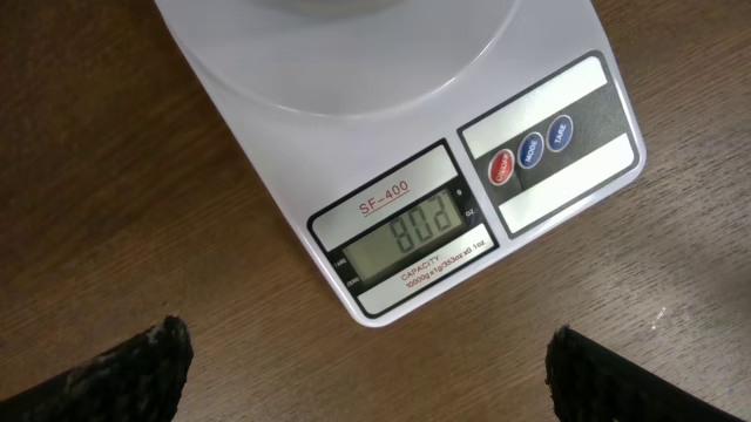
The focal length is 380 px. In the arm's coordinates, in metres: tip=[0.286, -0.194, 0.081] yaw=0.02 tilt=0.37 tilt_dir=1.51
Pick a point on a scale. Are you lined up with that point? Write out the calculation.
Scale: pixel (428, 115)
Going straight down, the gripper lands at: (368, 274)
Gap right in the image ≈ 0.024 m
Gap up in the image ≈ 0.068 m
Image right, in the arm's axes = (cos(yaw), sin(yaw)) = (cos(0.02), sin(0.02)) = (1.000, 0.020)
Image up, in the arm's axes = (-sin(yaw), cos(yaw)) = (-0.020, 1.000)
Move = gap right · image right + gap up · image up = 0.024 · (1.000, 0.020) + 0.068 · (-0.020, 1.000) = (0.023, 0.068) m
Target = tip + move = (0.286, -0.194) + (0.023, 0.068) = (0.309, -0.126) m
Distance to move = √(0.023² + 0.068²) = 0.072 m
Lined up (within 0.02 m)? 0.072 ≥ 0.02, so no
